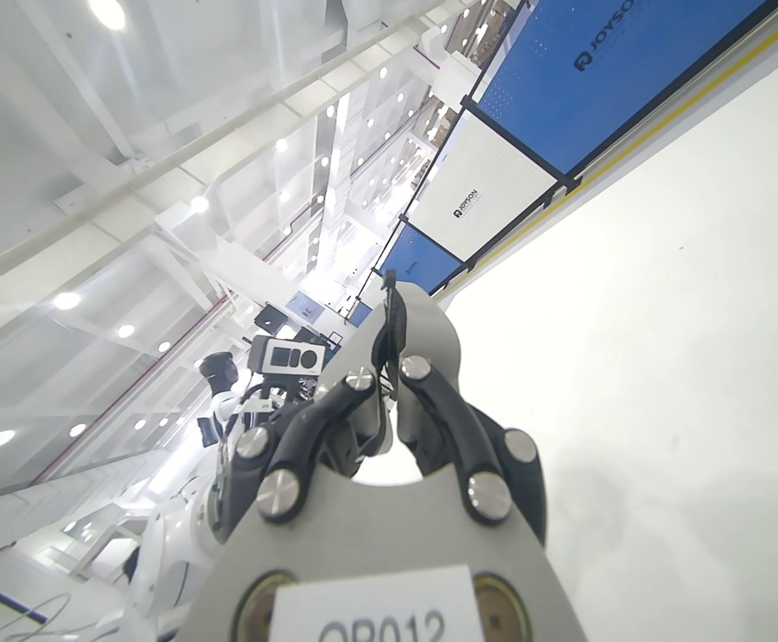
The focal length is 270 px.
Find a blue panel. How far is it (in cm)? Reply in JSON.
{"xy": [609, 79], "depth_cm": 168.9}
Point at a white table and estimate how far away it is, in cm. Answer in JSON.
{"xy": [637, 364], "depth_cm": 21.6}
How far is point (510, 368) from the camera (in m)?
0.36
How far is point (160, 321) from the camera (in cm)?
654.2
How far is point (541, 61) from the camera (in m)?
1.75
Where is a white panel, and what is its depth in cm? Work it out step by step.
Position in the image: (486, 195)
Edges: (436, 241), (511, 145)
Size in the image = sqrt((511 - 436)^2 + (241 - 145)^2) = 122 px
Physical size: about 125.8 cm
Distance from the camera = focal length * physical size / size in the image = 270 * 125.8 / 122 = 278.4 cm
